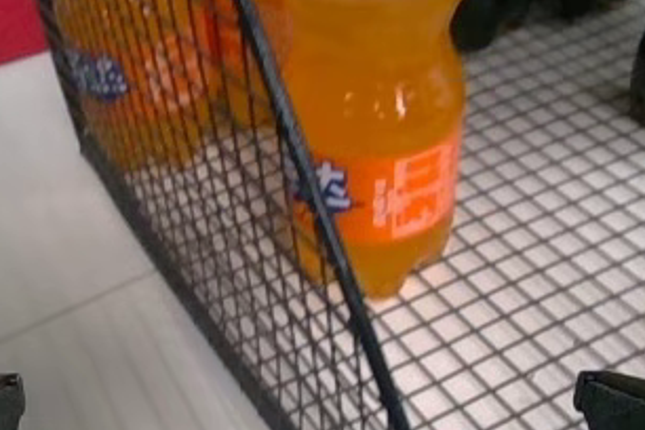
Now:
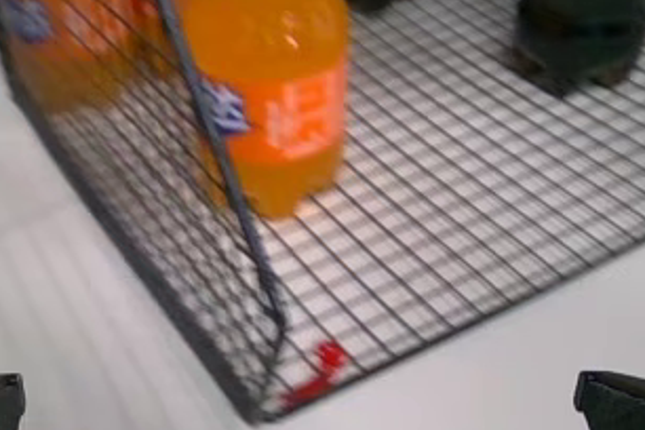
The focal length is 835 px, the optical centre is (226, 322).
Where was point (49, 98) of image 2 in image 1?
[123, 158]
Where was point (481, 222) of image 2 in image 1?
[610, 303]
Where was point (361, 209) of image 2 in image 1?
[473, 288]
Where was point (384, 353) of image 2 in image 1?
out of view
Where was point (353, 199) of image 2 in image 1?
[462, 275]
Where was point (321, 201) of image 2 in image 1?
[427, 278]
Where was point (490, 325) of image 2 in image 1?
out of view
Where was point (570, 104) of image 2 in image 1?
out of view
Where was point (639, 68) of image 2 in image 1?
out of view
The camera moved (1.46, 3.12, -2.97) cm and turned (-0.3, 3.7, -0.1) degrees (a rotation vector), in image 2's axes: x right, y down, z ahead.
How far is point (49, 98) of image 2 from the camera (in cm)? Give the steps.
Same point in image 1: (123, 158)
Lens distortion: small
Without the rotation = (123, 158) rotated by (0.3, -3.7, 0.1) degrees = (68, 152)
Shift in y = 152 - 98 = 54 px
Pixels from centre = 152 - 322 = -170 px
Depth = (focal length × move down - pixels from centre × move ahead) / shift = (835 × 3.12 - (-170) × (-2.97)) / 54 = (2605.2 - 504.9) / 54 = 2100.3 / 54 = 38.9 cm
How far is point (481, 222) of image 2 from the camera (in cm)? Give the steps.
Same point in image 1: (610, 303)
Lens distortion: small
Without the rotation = (610, 303) rotated by (0.3, -3.7, 0.1) degrees = (547, 300)
Shift in y = 300 - 222 = 78 px
Pixels from centre = 300 - 322 = -22 px
Depth = (focal length × move down - pixels from centre × move ahead) / shift = (835 × 3.12 - (-22) × (-2.97)) / 78 = (2605.2 - 65.34) / 78 = 2539.86 / 78 = 32.6 cm
